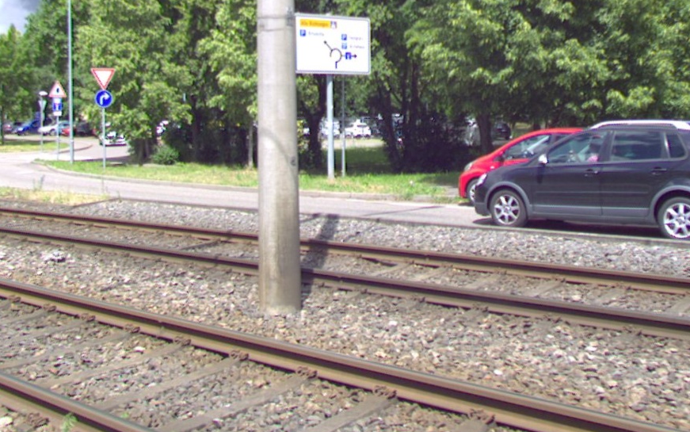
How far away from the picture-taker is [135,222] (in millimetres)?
13432

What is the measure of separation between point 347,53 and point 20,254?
430 inches

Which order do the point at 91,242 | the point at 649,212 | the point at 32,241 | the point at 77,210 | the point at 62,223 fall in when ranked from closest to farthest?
the point at 649,212 < the point at 91,242 < the point at 32,241 < the point at 62,223 < the point at 77,210

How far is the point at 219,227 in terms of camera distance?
12.4 m

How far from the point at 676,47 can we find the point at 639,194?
7479 millimetres

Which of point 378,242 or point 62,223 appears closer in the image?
point 378,242

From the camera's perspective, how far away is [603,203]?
10.4m

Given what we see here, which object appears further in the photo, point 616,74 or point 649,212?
point 616,74

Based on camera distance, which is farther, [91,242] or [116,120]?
[116,120]

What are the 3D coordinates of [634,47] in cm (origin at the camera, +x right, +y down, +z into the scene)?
(569, -320, 1520)

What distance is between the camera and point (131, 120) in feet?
100

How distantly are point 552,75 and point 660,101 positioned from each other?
7.01 ft

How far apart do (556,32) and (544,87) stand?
2973 millimetres

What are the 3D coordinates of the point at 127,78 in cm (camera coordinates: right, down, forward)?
(-857, -526, 3080)

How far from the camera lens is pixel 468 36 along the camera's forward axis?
1630 cm

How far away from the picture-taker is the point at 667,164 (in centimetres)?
993

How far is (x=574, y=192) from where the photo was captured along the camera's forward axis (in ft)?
35.1

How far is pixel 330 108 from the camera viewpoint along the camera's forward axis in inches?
1513

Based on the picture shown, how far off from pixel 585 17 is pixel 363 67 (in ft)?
19.4

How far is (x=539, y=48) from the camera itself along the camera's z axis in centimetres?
1565

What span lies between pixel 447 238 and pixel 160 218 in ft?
18.9

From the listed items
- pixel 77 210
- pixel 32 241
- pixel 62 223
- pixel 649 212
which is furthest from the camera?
pixel 77 210

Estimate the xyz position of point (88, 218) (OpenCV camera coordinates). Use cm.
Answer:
(-434, 3, 1347)
